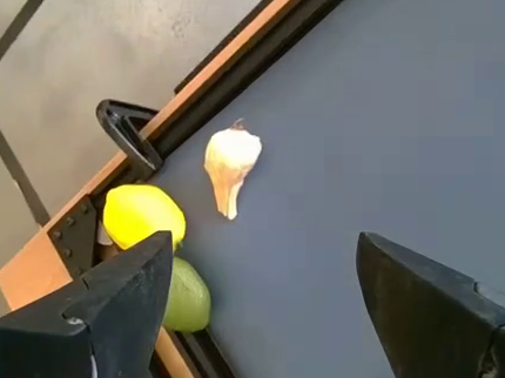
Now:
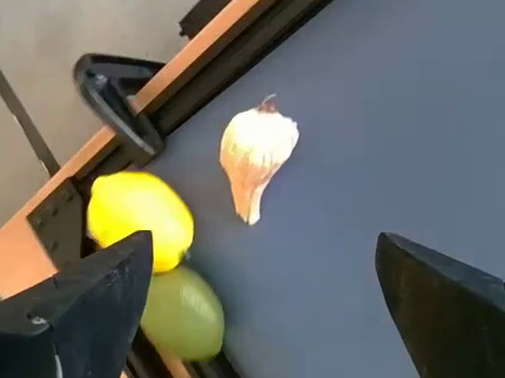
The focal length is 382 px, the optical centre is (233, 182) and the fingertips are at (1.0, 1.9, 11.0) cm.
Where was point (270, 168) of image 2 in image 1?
[241, 169]
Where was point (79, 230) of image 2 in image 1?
[92, 239]
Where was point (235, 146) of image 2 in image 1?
[215, 153]
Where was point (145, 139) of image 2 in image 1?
[148, 158]
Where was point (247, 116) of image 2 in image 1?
[223, 134]
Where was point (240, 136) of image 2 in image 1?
[218, 147]
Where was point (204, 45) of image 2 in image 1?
[194, 87]
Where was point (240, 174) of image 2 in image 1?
[219, 175]
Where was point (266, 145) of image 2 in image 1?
[238, 153]
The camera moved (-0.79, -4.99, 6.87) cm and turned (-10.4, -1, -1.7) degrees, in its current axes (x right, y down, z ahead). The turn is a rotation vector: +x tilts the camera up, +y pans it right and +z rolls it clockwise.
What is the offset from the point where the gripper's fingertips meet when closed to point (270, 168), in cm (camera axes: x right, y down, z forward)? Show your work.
In image 1: (241, 169)
Lens distortion: small
Without the rotation = (241, 169) rotated by (10.4, 1, 1.7) degrees = (249, 99)
Parallax in y = 99 - 168 = -69 px
Pixels from centre = 99 - 182 = -83 px
Depth = (focal length * move down - pixels from centre * move ahead) / parallax = (382 * (-4.99) - (-83) * 6.87) / (-69) = (-1906.18 - (-570.21)) / (-69) = -1335.97 / (-69) = 19.4 cm
Right of the camera = (x - centre x) * depth / focal length = (270 - 233) * 19.4 / 382 = 1.9 cm
Down from the camera = (y - centre y) * depth / focal length = (168 - 182) * 19.4 / 382 = -0.7 cm
From the fingertips = (right, down, depth) - fingertips = (1.9, -0.7, 19.4) - (1.0, 1.9, 11.0) = (0.9, -2.6, 8.4) cm
Between the fingers? no
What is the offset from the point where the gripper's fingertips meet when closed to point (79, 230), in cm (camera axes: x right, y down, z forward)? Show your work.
In image 1: (92, 239)
Lens distortion: small
Without the rotation = (92, 239) rotated by (10.4, 1, 1.7) degrees = (100, 165)
Parallax in y = 165 - 230 = -65 px
Pixels from centre = 165 - 182 = -17 px
Depth = (focal length * move down - pixels from centre * move ahead) / parallax = (382 * (-4.99) - (-17) * 6.87) / (-65) = (-1906.18 - (-116.79)) / (-65) = -1789.39 / (-65) = 27.5 cm
Right of the camera = (x - centre x) * depth / focal length = (79 - 233) * 27.5 / 382 = -11.1 cm
Down from the camera = (y - centre y) * depth / focal length = (230 - 182) * 27.5 / 382 = 3.5 cm
From the fingertips = (right, down, depth) - fingertips = (-11.1, 3.5, 27.5) - (1.0, 1.9, 11.0) = (-12.1, 1.6, 16.5) cm
Between the fingers? no
